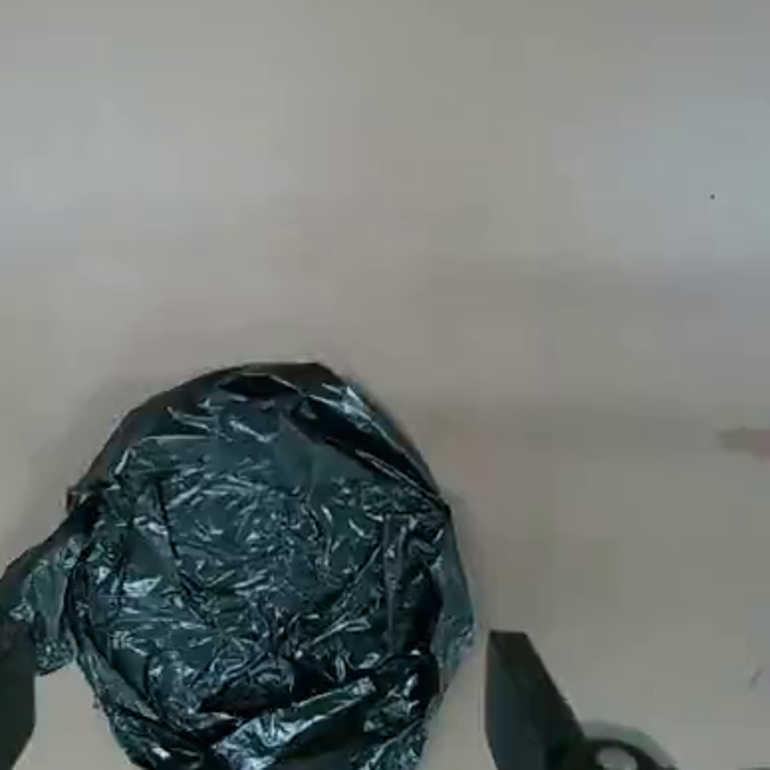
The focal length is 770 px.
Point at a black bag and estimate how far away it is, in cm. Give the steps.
Position in the image: (251, 580)
Endpoints: (98, 459), (428, 719)
Span in pixels = √((428 - 98)² + (719 - 459)²) = 420 px
Actual span ≈ 31.9 cm
Distance = focal length · actual span / span in pixels = 770 · 31.9 / 420 = 58.5 cm
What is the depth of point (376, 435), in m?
0.571
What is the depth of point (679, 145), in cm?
54.2
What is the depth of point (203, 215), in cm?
56.3
